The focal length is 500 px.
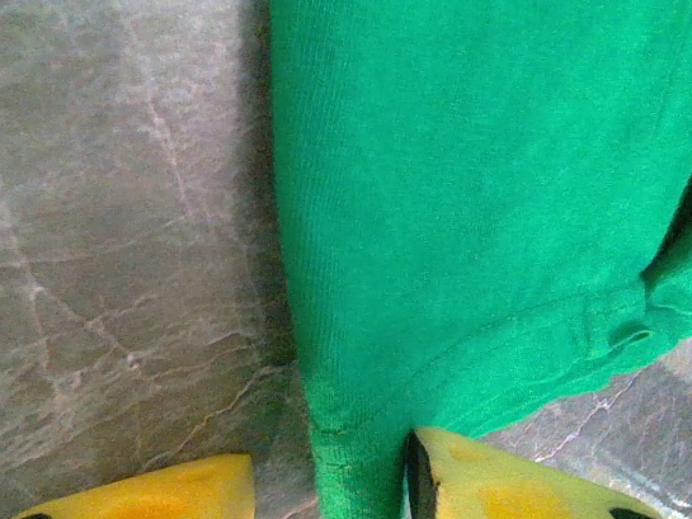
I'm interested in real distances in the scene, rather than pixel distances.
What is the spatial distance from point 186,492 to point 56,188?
0.046 m

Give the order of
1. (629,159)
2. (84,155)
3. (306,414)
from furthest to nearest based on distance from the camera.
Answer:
(629,159) → (306,414) → (84,155)

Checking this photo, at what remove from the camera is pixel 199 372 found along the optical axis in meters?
0.080

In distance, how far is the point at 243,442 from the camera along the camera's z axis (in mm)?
90

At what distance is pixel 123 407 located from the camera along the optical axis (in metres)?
0.074

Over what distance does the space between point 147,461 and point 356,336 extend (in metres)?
0.040

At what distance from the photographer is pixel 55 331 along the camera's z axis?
6.5 centimetres

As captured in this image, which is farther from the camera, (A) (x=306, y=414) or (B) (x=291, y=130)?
(A) (x=306, y=414)

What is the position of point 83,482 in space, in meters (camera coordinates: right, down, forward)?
(-0.041, 0.035, 0.074)

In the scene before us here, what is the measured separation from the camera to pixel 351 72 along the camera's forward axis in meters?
0.071

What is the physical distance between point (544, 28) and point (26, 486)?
0.112m

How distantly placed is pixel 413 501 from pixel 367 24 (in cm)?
7.6

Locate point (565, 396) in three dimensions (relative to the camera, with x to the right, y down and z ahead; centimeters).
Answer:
(6.1, 3.8, 14.0)

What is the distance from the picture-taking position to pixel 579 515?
0.062 m

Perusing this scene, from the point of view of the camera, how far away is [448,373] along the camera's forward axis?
10.2cm

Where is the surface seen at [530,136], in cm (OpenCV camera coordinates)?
(3.5, -2.4, 9.8)

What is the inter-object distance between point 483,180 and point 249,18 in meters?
0.050

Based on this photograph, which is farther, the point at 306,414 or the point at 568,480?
the point at 306,414

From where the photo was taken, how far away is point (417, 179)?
0.085 metres

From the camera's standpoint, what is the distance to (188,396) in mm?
80

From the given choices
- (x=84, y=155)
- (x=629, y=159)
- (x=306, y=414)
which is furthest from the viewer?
(x=629, y=159)

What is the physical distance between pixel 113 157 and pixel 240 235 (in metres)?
0.021
